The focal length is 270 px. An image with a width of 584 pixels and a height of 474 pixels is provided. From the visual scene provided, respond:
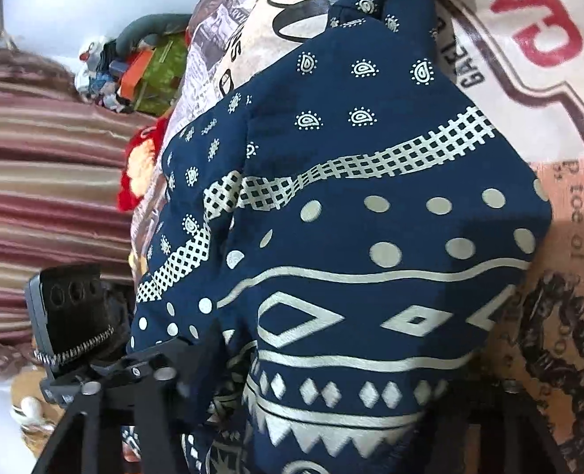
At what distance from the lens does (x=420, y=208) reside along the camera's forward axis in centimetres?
6.4

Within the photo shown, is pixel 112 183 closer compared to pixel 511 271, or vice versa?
pixel 511 271

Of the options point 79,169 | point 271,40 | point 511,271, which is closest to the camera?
point 511,271

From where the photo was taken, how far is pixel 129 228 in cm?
156.0

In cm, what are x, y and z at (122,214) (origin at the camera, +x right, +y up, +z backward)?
(-110.5, 15.9, -152.1)

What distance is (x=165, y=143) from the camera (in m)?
0.476

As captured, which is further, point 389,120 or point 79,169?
point 79,169

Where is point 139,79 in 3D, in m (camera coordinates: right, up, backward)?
(-0.824, 0.853, -1.107)

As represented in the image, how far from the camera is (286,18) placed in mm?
132

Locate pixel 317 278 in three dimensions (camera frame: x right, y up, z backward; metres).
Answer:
(0.006, -0.010, -0.067)

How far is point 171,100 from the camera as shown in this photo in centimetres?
130.1

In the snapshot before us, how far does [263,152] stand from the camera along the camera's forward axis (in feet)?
0.344

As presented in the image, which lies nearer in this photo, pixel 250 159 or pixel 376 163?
pixel 376 163

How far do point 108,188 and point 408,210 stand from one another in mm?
1883

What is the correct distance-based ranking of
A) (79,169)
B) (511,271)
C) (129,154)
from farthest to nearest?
(79,169) → (129,154) → (511,271)

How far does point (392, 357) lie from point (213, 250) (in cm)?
8.2

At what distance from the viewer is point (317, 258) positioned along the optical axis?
69mm

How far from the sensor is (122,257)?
5.196ft

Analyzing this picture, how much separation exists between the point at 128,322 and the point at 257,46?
1545 mm

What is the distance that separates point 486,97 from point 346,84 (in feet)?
0.186

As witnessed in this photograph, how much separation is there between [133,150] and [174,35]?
3.832ft

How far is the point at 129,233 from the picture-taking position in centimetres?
156.8
